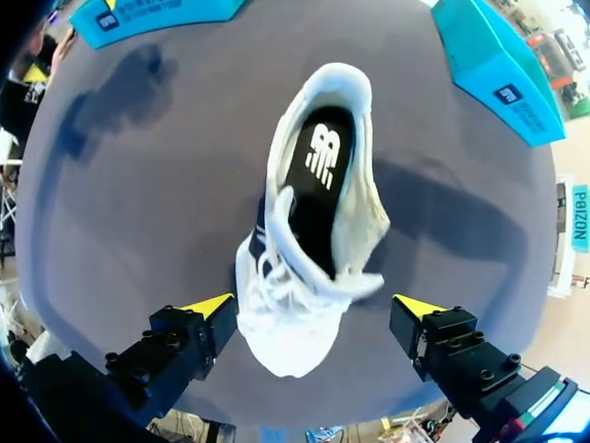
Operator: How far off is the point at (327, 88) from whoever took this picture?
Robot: It's 135 millimeters away.
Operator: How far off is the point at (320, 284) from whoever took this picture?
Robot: It's 124 millimeters away.
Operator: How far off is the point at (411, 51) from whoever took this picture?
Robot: It's 250 millimeters away.
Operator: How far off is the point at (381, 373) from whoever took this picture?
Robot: It's 246 millimeters away.
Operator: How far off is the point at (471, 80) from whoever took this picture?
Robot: It's 225 millimeters away.
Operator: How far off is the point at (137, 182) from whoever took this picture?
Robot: It's 215 millimeters away.
